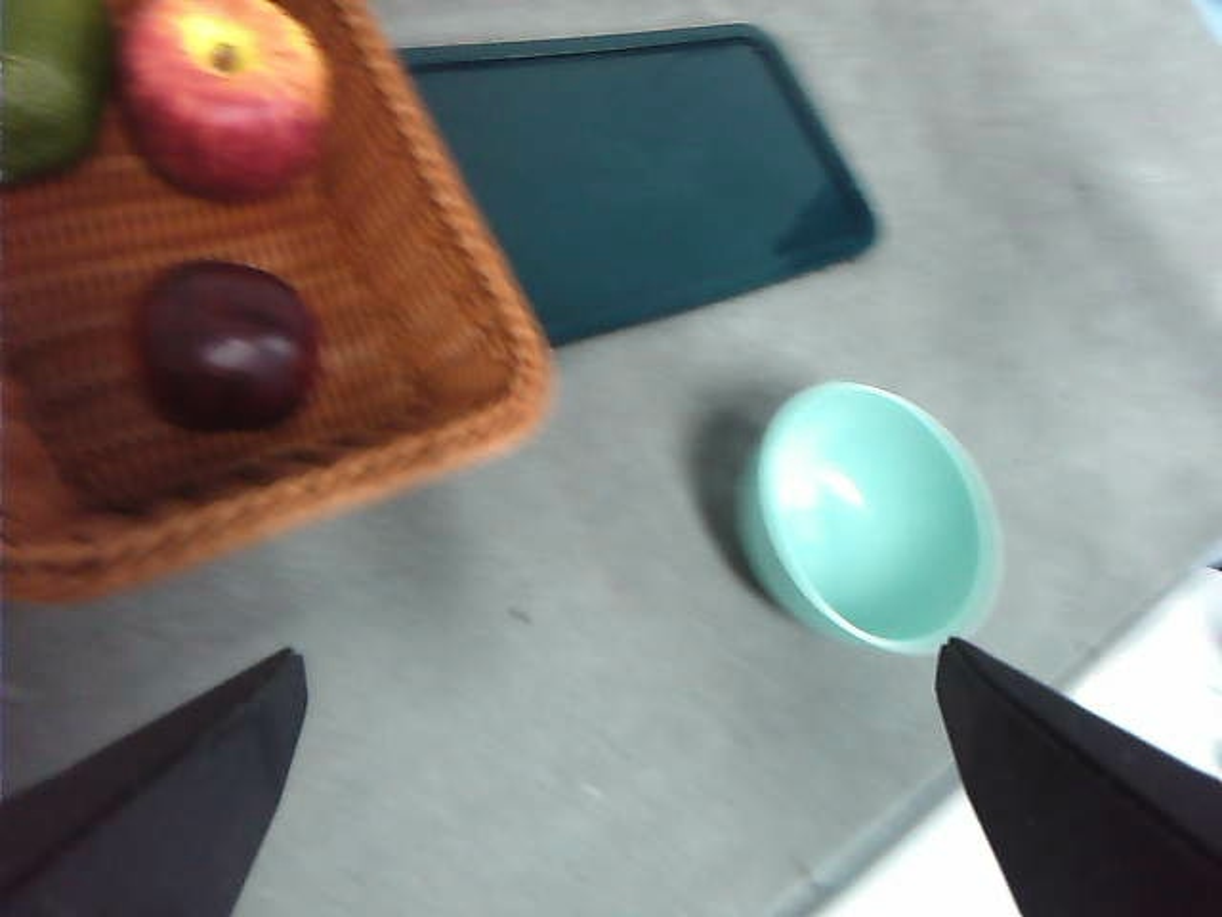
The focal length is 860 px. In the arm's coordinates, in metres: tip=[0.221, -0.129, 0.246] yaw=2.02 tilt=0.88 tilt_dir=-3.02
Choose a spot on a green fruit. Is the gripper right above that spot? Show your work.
Green fruit: pixel (52, 39)
Where the gripper would land: (401, 808)
Offset right in the picture ≈ -0.155 m
Offset up in the picture ≈ 0.231 m
Picture right, in the arm's axes = (cos(yaw), sin(yaw)) = (cos(2.02), sin(2.02)) = (-0.434, 0.901)
Picture up, in the arm's axes = (-sin(yaw), cos(yaw)) = (-0.901, -0.434)
Move = offset right × picture right + offset up × picture up = -0.155 × (-0.434, 0.901) + 0.231 × (-0.901, -0.434) = (-0.141, -0.240) m
New position = tip + move = (0.221, -0.129) + (-0.141, -0.240) = (0.080, -0.369) m
Length of the move = √((-0.141)² + (-0.240)²) = 0.278 m
Lined up (within 0.02 m)? 0.278 ≥ 0.02, so no
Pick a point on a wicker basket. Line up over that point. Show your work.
Wicker basket: pixel (121, 497)
Where the gripper would land: (401, 808)
Offset right in the picture ≈ -0.109 m
Offset up in the picture ≈ 0.096 m
Picture right, in the arm's axes = (cos(yaw), sin(yaw)) = (cos(2.02), sin(2.02)) = (-0.434, 0.901)
Picture up, in the arm's axes = (-sin(yaw), cos(yaw)) = (-0.901, -0.434)
Move = offset right × picture right + offset up × picture up = -0.109 × (-0.434, 0.901) + 0.096 × (-0.901, -0.434) = (-0.039, -0.140) m
New position = tip + move = (0.221, -0.129) + (-0.039, -0.140) = (0.182, -0.269) m
Length of the move = √((-0.039)² + (-0.140)²) = 0.145 m
Lined up to begin with (within 0.02 m)? 0.145 ≥ 0.02, so no
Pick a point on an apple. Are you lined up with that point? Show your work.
Apple: pixel (222, 77)
Where the gripper would land: (401, 808)
Offset right in the picture ≈ -0.100 m
Offset up in the picture ≈ 0.226 m
Picture right, in the arm's axes = (cos(yaw), sin(yaw)) = (cos(2.02), sin(2.02)) = (-0.434, 0.901)
Picture up, in the arm's axes = (-sin(yaw), cos(yaw)) = (-0.901, -0.434)
Move = offset right × picture right + offset up × picture up = -0.100 × (-0.434, 0.901) + 0.226 × (-0.901, -0.434) = (-0.160, -0.188) m
New position = tip + move = (0.221, -0.129) + (-0.160, -0.188) = (0.061, -0.317) m
Length of the move = √((-0.160)² + (-0.188)²) = 0.247 m
Lined up (within 0.02 m)? 0.247 ≥ 0.02, so no
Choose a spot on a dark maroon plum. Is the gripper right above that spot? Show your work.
Dark maroon plum: pixel (226, 335)
Where the gripper would land: (401, 808)
Offset right in the picture ≈ -0.082 m
Offset up in the picture ≈ 0.133 m
Picture right, in the arm's axes = (cos(yaw), sin(yaw)) = (cos(2.02), sin(2.02)) = (-0.434, 0.901)
Picture up, in the arm's axes = (-sin(yaw), cos(yaw)) = (-0.901, -0.434)
Move = offset right × picture right + offset up × picture up = -0.082 × (-0.434, 0.901) + 0.133 × (-0.901, -0.434) = (-0.084, -0.132) m
New position = tip + move = (0.221, -0.129) + (-0.084, -0.132) = (0.137, -0.261) m
Length of the move = √((-0.084)² + (-0.132)²) = 0.156 m
Lined up (within 0.02 m)? 0.156 ≥ 0.02, so no
